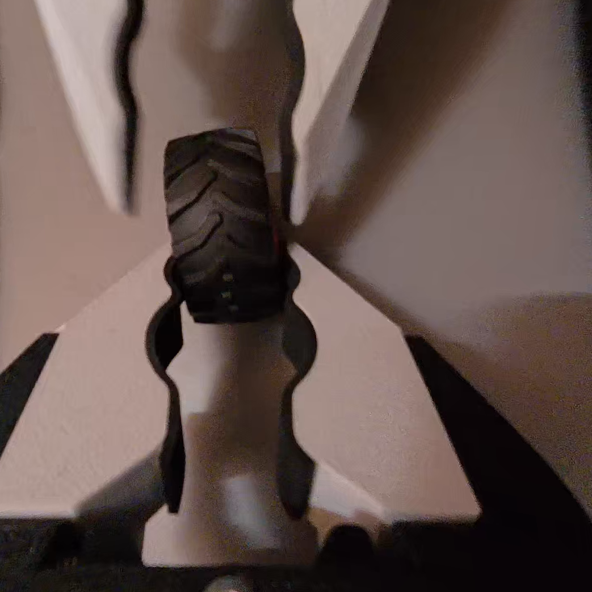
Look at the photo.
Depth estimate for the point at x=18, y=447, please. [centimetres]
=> The depth is 6.6 cm.
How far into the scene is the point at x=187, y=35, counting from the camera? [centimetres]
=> Estimated at 18.4 cm.
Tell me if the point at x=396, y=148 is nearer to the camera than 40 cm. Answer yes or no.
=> Yes.
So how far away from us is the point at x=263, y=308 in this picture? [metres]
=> It's 0.121 m away.
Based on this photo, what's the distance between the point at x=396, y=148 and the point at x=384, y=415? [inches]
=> I get 4.4 in.
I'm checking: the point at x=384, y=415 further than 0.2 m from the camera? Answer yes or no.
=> No.
